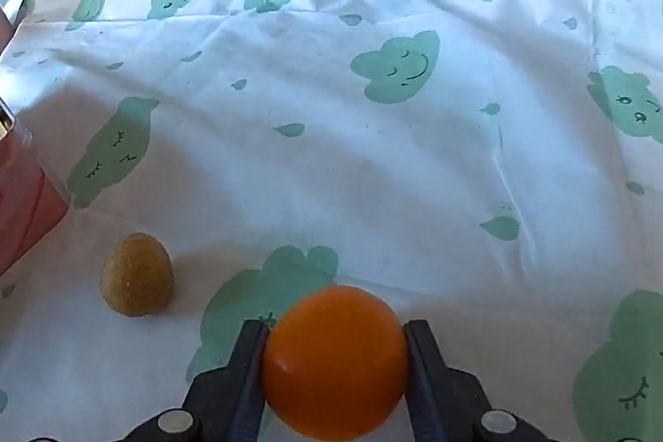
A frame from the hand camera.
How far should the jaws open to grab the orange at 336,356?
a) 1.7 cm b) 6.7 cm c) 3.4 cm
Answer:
c) 3.4 cm
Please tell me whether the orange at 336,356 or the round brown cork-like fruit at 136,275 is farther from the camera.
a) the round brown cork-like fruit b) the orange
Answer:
a) the round brown cork-like fruit
